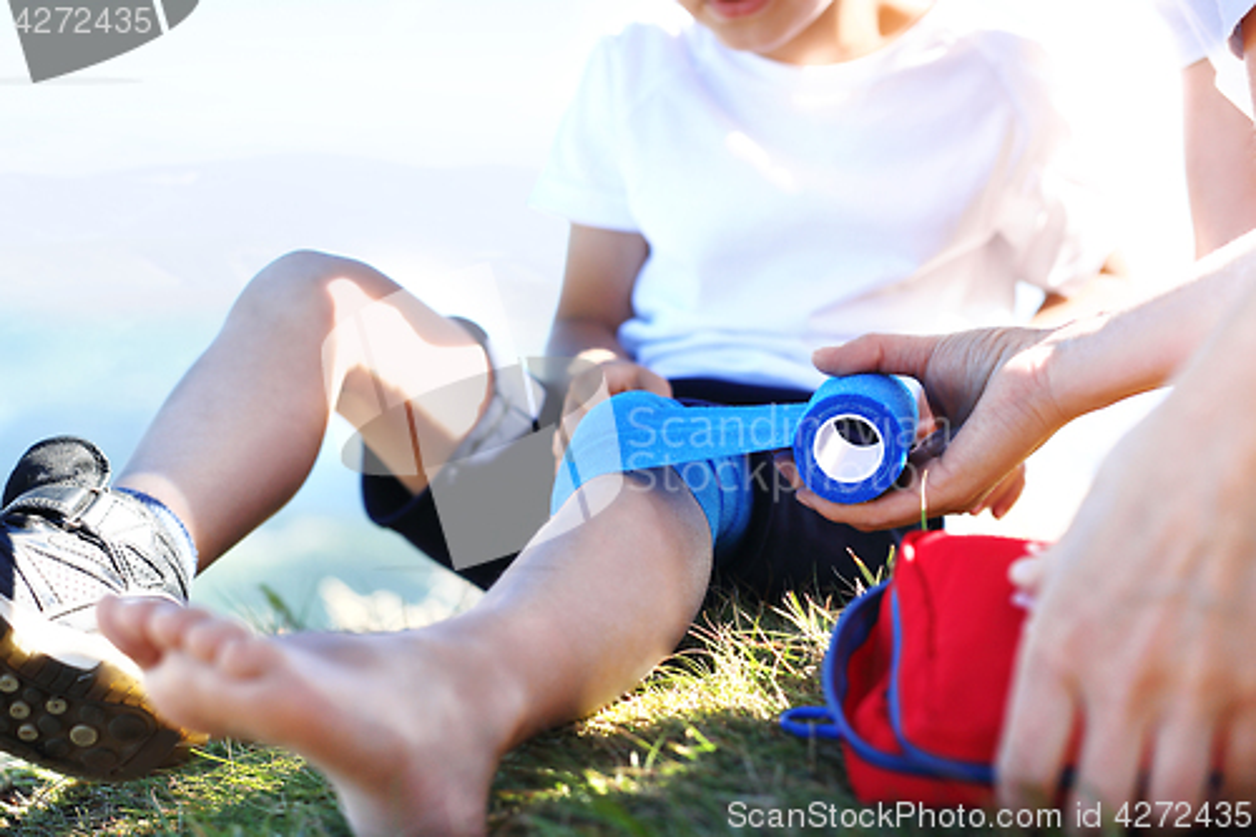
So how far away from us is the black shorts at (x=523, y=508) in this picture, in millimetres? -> 910mm from the camera.
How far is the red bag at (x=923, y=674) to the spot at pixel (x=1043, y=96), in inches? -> 21.2in or so.
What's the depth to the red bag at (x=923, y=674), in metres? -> The camera is 0.531m from the red bag at (x=923, y=674).
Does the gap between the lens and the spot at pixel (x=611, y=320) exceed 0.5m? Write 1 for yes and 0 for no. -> 1
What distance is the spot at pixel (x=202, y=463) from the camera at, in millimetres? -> I'd estimate 775mm.
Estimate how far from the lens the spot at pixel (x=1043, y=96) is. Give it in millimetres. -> Depth: 918mm.
